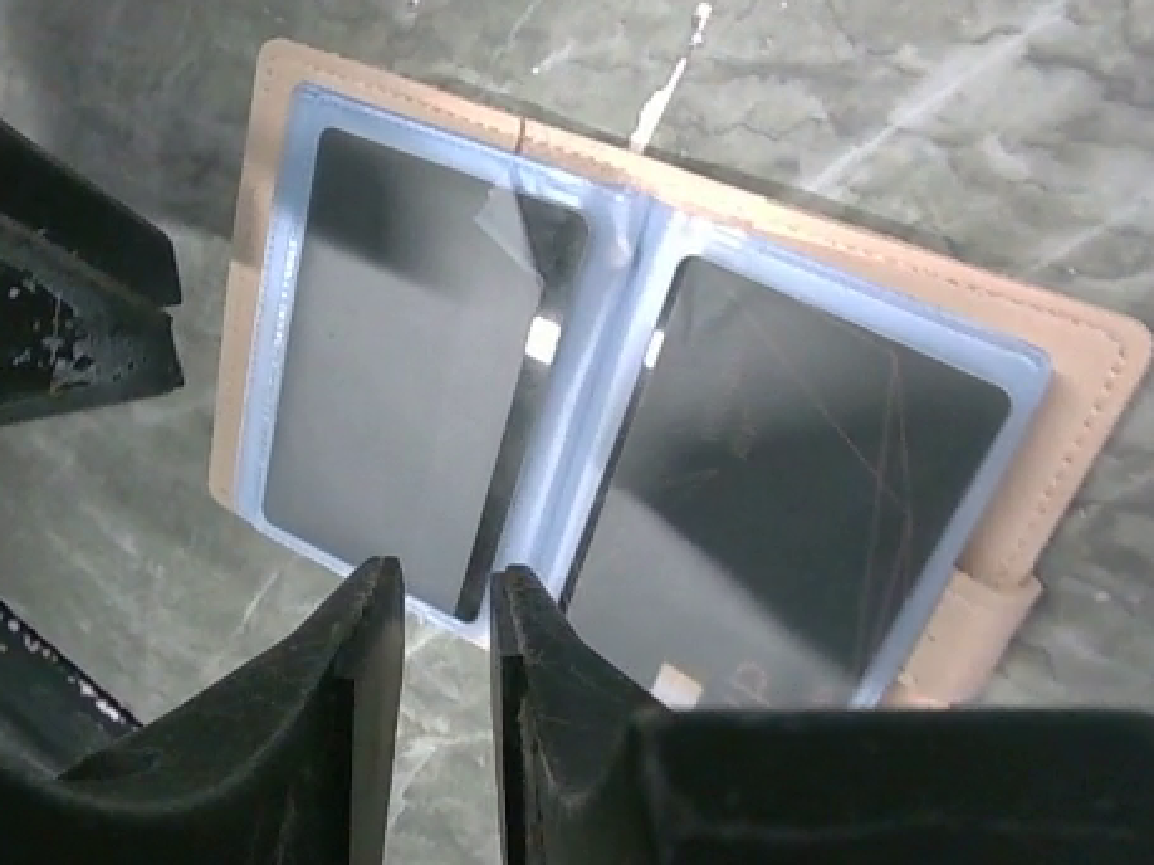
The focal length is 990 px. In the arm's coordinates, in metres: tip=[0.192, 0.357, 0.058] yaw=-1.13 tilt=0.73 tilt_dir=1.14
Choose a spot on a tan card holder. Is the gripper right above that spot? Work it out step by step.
Tan card holder: pixel (1099, 348)
Spot straight below the gripper: (568, 495)
Gap right in the picture ≈ 0.077 m
Gap up in the picture ≈ 0.035 m
Picture right, in the arm's axes = (cos(yaw), sin(yaw)) = (cos(-1.13), sin(-1.13)) = (0.427, -0.904)
Picture up, in the arm's axes = (-sin(yaw), cos(yaw)) = (0.904, 0.427)
Move = gap right × picture right + gap up × picture up = 0.077 × (0.427, -0.904) + 0.035 × (0.904, 0.427) = (0.065, -0.055) m
New position = tip + move = (0.192, 0.357) + (0.065, -0.055) = (0.257, 0.302) m
Distance to move = √(0.065² + (-0.055)²) = 0.085 m
Lined up (within 0.02 m)? 0.085 ≥ 0.02, so no
